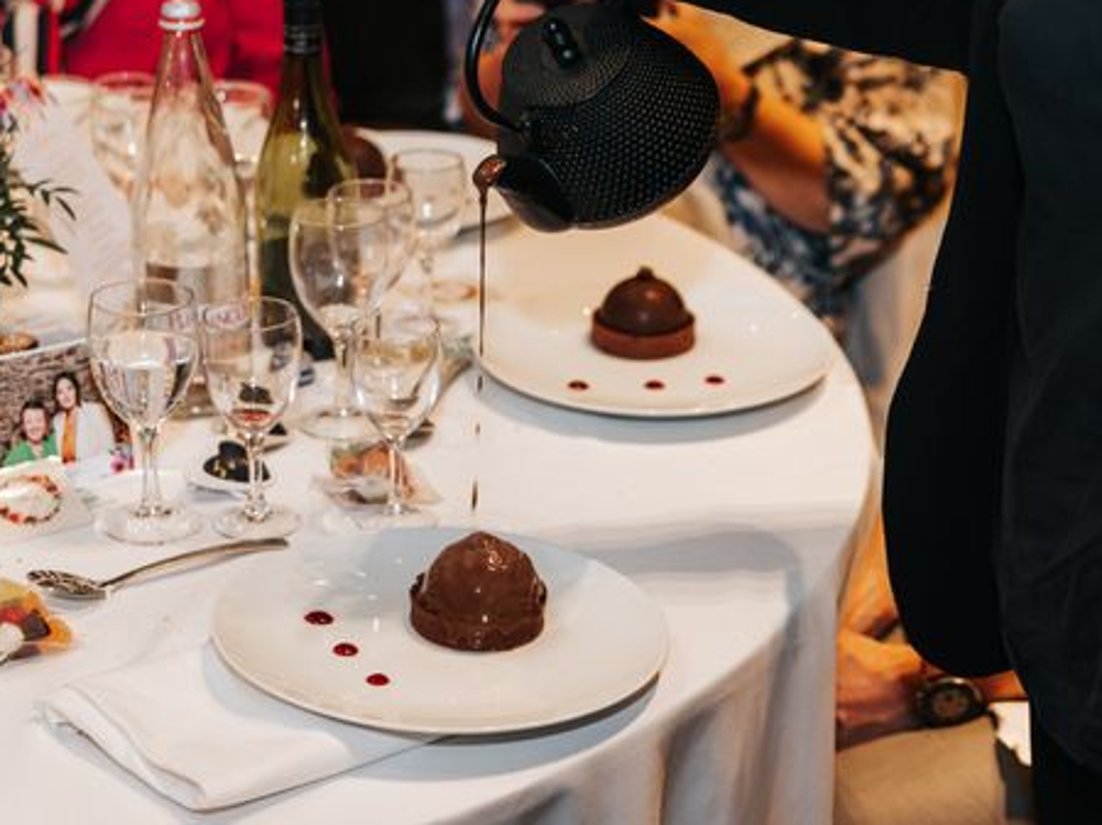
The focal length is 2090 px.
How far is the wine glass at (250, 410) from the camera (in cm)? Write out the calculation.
Edges: (250, 296), (250, 538)
True size ≈ 19.0 cm
Apparent size = 538 - 296 = 242 px
Distance = focal length × true size / apparent size = 2090 × 19.0 / 242 = 164.1 cm
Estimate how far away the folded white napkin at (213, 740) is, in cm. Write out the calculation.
Edges: (47, 698), (426, 742)
True size ≈ 24.9 cm
Apparent size = √((426 - 47)² + (742 - 698)²) = 382 px
Distance = focal length × true size / apparent size = 2090 × 24.9 / 382 = 136.2 cm
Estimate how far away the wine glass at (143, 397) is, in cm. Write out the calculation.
Edges: (143, 277), (143, 544)
True size ≈ 20.7 cm
Apparent size = 544 - 277 = 267 px
Distance = focal length × true size / apparent size = 2090 × 20.7 / 267 = 162.0 cm
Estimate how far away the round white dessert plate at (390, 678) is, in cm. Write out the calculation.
Edges: (210, 629), (668, 629)
True size ≈ 32.0 cm
Apparent size = 668 - 210 = 458 px
Distance = focal length × true size / apparent size = 2090 × 32.0 / 458 = 146.0 cm
